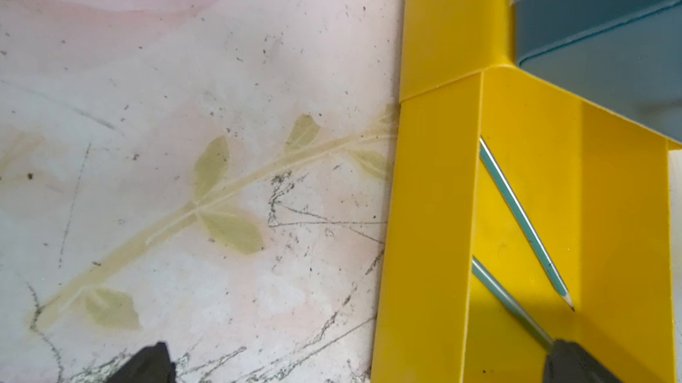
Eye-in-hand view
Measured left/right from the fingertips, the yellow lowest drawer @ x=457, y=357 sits 3.7 cm to the right.
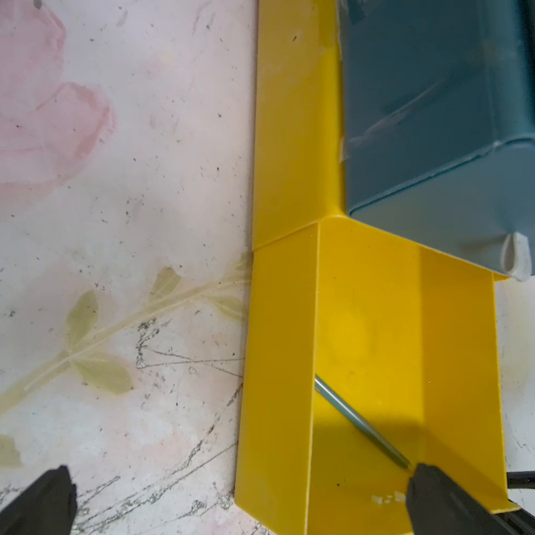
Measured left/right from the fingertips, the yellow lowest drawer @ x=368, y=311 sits 9.8 cm to the right.
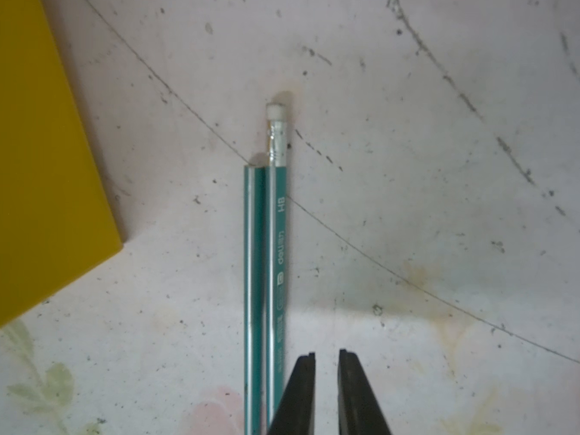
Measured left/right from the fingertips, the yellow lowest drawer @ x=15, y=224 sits 8.4 cm to the left.
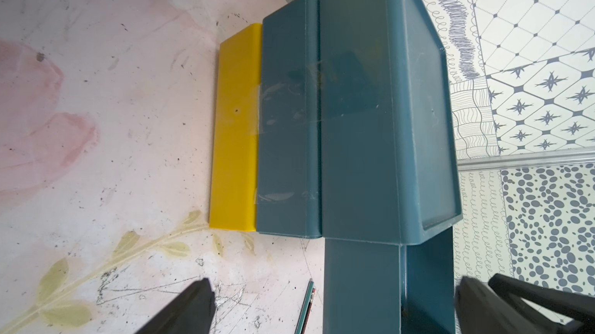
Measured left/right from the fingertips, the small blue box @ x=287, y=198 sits 4.0 cm to the left.
